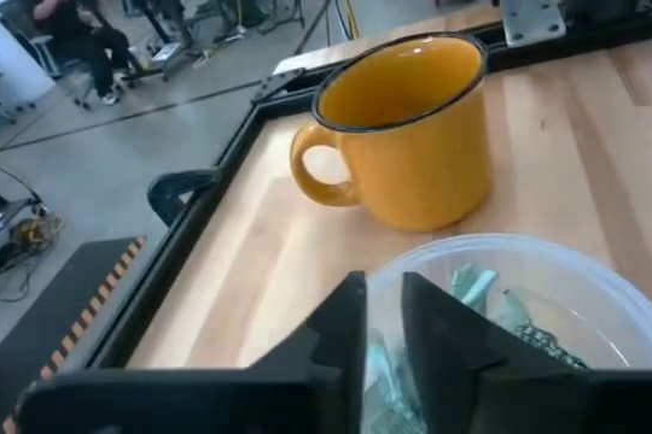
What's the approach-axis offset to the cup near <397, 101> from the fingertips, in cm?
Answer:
20.9
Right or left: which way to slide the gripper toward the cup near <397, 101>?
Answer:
right
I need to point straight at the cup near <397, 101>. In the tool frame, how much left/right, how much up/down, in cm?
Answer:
2.6 right; 3.9 up
